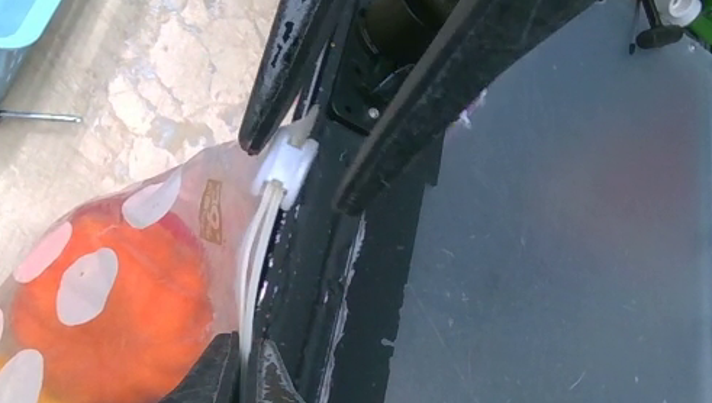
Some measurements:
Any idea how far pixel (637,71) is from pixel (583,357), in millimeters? 376 millimeters.
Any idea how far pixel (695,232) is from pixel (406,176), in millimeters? 397 millimeters.
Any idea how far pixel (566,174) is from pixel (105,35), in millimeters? 445 millimeters.
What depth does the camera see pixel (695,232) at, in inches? 29.0 inches.
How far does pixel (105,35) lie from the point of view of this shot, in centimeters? 42.2 centimeters.
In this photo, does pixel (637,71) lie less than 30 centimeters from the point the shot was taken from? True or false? False.
